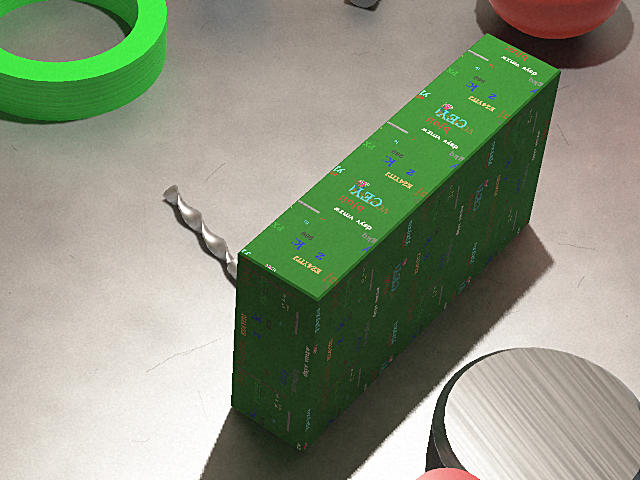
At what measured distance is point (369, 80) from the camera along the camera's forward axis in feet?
2.835

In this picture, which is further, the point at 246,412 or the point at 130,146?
the point at 130,146

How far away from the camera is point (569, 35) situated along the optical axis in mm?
874

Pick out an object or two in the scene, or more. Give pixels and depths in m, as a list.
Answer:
- box [388, 240]: 0.670 m

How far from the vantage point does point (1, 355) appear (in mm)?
731

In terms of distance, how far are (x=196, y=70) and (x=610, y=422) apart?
0.289 m

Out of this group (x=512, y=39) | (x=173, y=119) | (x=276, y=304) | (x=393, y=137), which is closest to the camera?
(x=276, y=304)

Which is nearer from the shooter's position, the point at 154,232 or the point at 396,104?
the point at 154,232

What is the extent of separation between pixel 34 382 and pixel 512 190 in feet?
0.707

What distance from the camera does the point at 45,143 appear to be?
2.687 feet

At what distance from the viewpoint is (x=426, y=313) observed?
747 millimetres

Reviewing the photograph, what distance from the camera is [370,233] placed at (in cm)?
66.6

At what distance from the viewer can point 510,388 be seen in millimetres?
691

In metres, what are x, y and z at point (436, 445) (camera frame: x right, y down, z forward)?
(0.044, 0.077, 0.674)

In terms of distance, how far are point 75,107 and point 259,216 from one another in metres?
0.104

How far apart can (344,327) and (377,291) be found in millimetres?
21

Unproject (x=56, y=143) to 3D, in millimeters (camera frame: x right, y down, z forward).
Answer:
(-120, -44, 820)

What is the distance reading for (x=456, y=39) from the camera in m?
0.890
